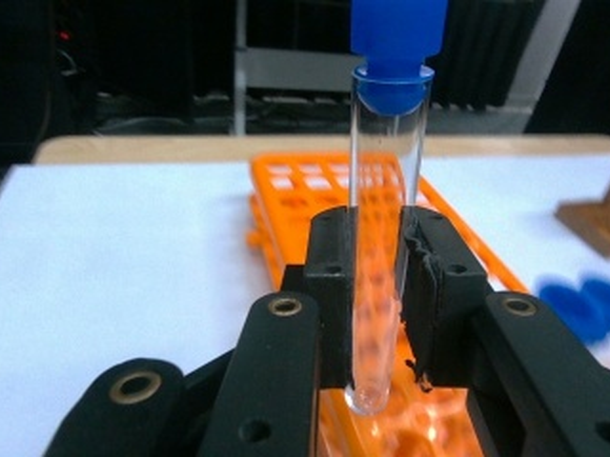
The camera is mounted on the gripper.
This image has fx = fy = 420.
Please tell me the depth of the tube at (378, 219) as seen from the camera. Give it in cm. That's 7.8 centimeters.
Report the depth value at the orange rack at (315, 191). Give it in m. That's 0.273 meters.
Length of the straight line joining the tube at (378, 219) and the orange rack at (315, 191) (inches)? About 7.8 inches, straight-line.
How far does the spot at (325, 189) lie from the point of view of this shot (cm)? It's about 27.7 centimeters away.
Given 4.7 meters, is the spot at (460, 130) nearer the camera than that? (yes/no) Yes
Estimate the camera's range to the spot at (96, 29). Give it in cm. 170.0 centimeters from the camera.
